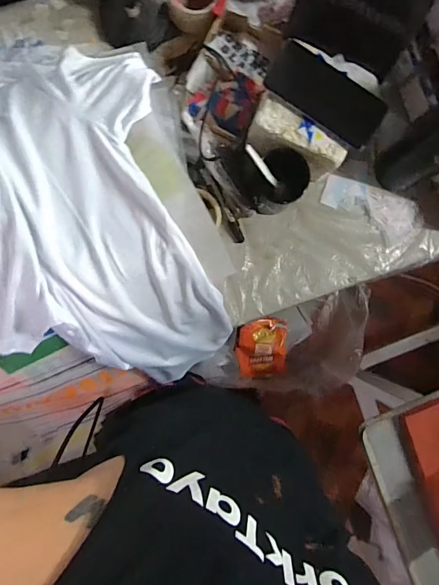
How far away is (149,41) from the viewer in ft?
2.18

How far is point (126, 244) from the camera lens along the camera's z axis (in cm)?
43.6

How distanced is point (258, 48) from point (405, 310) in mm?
1242

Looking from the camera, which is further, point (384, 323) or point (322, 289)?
point (384, 323)

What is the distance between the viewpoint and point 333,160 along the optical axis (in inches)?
22.91

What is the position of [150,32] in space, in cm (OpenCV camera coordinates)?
(-11.3, -42.7, 65.8)

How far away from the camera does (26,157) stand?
422mm

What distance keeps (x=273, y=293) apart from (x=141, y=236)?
31.4cm

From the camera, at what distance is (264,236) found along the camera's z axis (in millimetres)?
677

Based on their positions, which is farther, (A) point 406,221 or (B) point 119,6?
(A) point 406,221

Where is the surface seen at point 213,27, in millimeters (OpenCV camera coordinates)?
(-9, -410, 621)

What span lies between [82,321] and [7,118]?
0.747 feet

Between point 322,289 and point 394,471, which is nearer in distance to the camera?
point 394,471

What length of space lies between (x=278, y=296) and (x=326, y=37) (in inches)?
20.22

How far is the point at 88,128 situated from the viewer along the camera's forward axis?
1.419ft

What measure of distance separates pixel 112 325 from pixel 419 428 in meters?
0.52

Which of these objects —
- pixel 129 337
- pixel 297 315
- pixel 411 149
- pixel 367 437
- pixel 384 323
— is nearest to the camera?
pixel 129 337

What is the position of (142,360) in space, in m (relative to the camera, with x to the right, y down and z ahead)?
(-0.111, 0.099, 0.580)

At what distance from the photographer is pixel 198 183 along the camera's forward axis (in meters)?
0.66

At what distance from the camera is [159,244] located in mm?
437

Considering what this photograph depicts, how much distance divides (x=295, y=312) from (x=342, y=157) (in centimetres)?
49.1

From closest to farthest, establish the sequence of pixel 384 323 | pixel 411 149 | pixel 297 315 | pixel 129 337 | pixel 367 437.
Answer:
pixel 129 337 < pixel 367 437 < pixel 411 149 < pixel 297 315 < pixel 384 323

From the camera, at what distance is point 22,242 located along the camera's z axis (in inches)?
15.91
